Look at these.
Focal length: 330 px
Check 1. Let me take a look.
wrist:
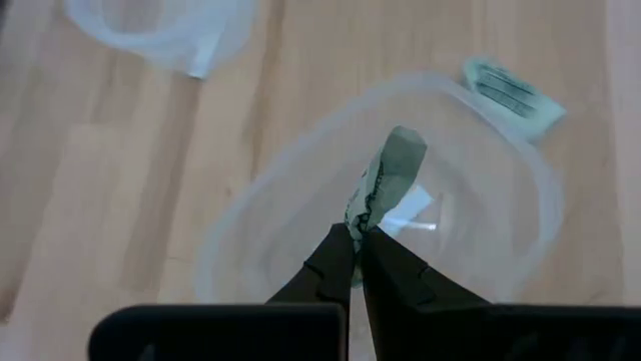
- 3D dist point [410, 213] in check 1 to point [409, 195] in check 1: 1.0 cm
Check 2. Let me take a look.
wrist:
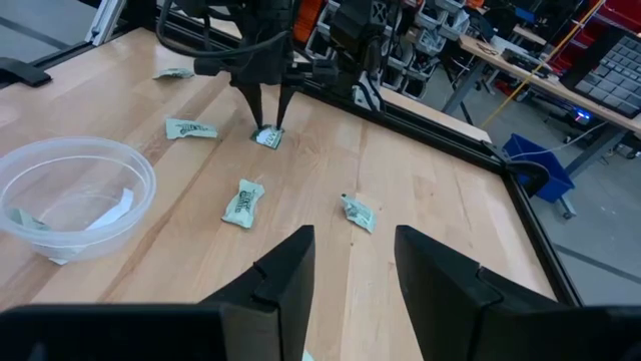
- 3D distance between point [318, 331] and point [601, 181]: 414.3 cm
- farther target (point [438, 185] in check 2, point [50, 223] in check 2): point [438, 185] in check 2
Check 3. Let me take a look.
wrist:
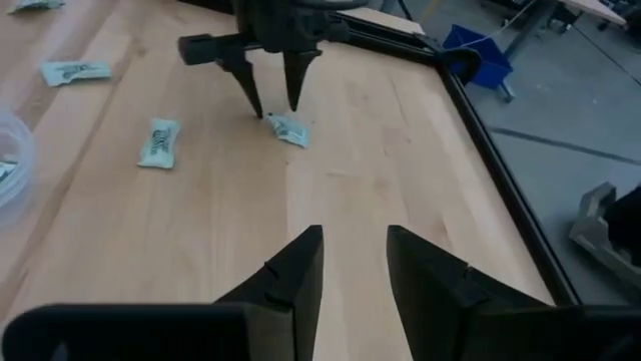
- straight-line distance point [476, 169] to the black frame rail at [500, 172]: 3.2 cm
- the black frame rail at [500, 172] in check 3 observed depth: 45.3 cm
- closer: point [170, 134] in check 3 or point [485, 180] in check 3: point [170, 134] in check 3
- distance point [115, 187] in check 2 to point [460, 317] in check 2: 32.8 cm
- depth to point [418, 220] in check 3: 37.0 cm
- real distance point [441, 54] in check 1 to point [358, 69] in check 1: 5.0 cm
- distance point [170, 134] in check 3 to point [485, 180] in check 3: 40.9 cm
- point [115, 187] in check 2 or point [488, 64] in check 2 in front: point [115, 187] in check 2
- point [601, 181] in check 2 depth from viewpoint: 328.4 cm
